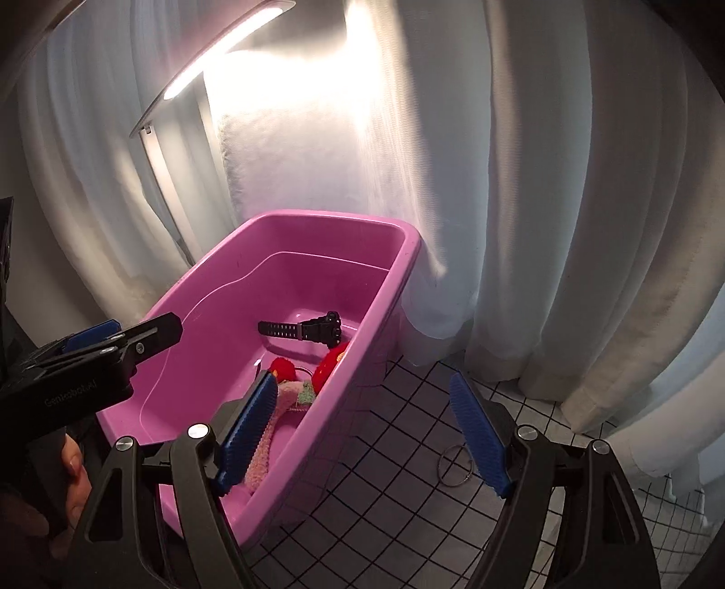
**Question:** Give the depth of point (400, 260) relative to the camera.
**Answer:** 0.253 m.

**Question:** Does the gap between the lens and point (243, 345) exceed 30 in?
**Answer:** No.

